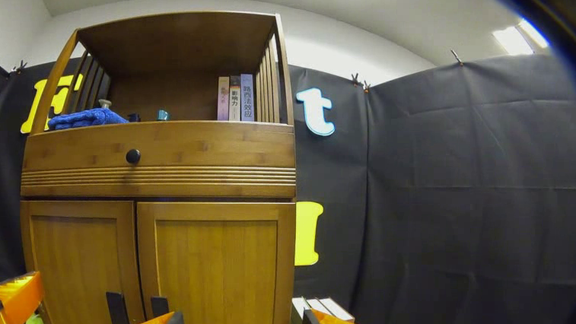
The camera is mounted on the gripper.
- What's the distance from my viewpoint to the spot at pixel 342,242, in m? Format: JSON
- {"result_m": 1.10}
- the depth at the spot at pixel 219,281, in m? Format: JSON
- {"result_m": 0.35}
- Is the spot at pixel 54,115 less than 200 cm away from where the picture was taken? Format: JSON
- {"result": true}
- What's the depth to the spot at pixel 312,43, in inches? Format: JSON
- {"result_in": 53}
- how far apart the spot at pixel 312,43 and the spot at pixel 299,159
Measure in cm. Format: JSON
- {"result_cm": 87}
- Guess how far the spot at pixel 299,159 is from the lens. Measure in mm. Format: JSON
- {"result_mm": 1085}
